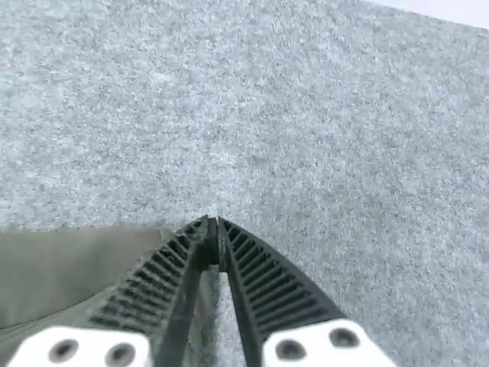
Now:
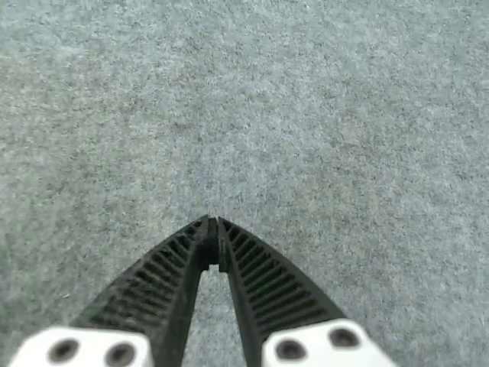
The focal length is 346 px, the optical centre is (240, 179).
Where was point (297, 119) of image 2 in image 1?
[361, 164]
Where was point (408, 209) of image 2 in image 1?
[458, 261]
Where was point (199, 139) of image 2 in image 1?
[273, 173]
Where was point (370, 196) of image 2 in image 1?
[424, 245]
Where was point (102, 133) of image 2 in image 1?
[186, 157]
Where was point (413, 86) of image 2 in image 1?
[470, 144]
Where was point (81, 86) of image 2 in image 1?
[170, 111]
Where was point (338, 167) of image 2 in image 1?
[396, 214]
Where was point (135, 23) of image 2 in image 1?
[223, 59]
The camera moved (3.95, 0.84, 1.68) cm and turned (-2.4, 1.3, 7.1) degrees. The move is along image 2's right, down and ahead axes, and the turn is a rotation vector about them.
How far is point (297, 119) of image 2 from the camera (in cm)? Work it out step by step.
Match in image 1: (361, 164)
Lens distortion: small
Without the rotation = (361, 164) rotated by (2.4, -1.3, -7.1) degrees = (349, 135)
Shift in x = 349 − 297 = 52 px
Pixels from centre = 349 − 240 = 109 px
Depth = (focal length × move right − pixels from centre × move ahead) ÷ shift = (346 × 3.95 − 109 × 1.68) ÷ 52 = (1366.7 − 183.12) ÷ 52 = 1183.58 ÷ 52 = 22.8 cm
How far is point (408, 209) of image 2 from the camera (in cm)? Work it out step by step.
Match in image 1: (458, 261)
Lens distortion: small
Without the rotation = (458, 261) rotated by (2.4, -1.3, -7.1) degrees = (453, 218)
Shift in x = 453 − 408 = 45 px
Pixels from centre = 453 − 240 = 213 px
Depth = (focal length × move right − pixels from centre × move ahead) ÷ shift = (346 × 3.95 − 213 × 1.68) ÷ 45 = (1366.7 − 357.84) ÷ 45 = 1008.86 ÷ 45 = 22.4 cm
